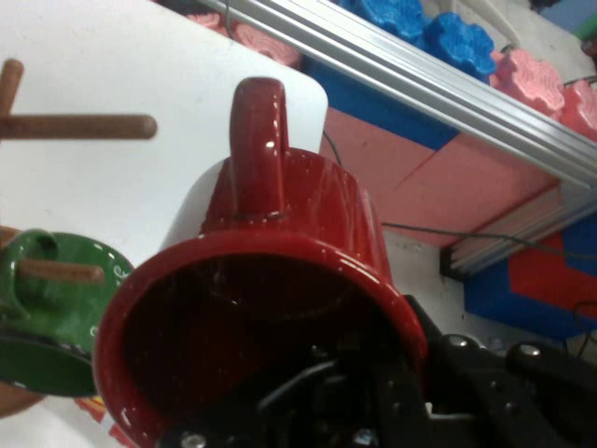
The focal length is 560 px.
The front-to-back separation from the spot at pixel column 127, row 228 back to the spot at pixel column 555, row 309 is 83 cm.
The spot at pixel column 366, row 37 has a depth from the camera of 88 cm.
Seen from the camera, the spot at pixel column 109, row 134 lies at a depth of 20 cm.
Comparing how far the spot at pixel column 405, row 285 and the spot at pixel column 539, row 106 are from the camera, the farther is the spot at pixel column 405, row 285.
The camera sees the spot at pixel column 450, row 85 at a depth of 93 cm.
